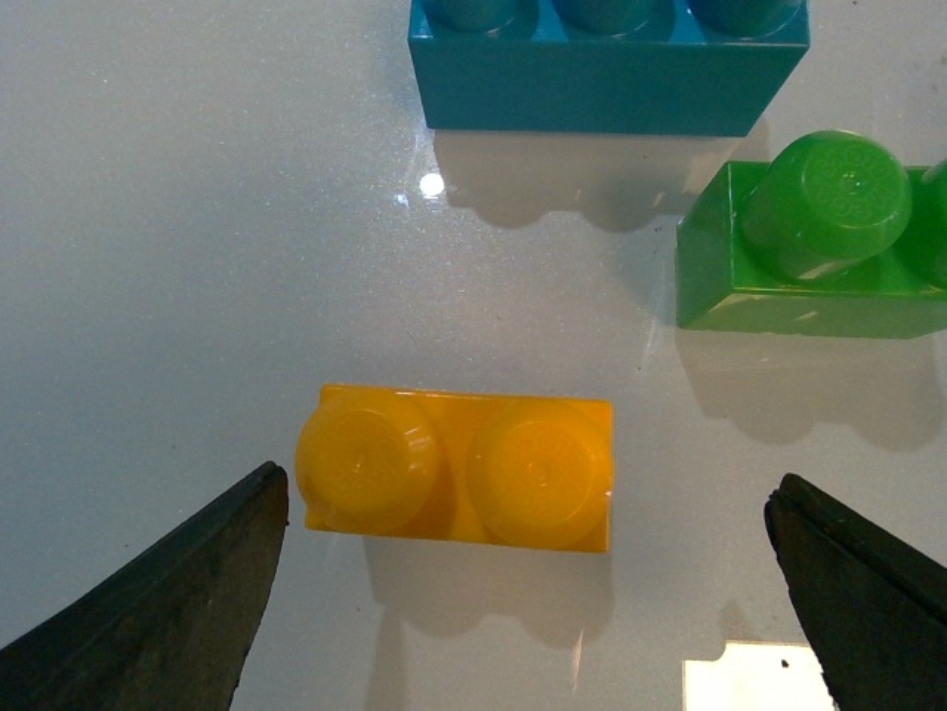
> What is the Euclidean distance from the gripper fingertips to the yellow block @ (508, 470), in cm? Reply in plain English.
The distance from the fingertips to the yellow block @ (508, 470) is 0.5 cm.
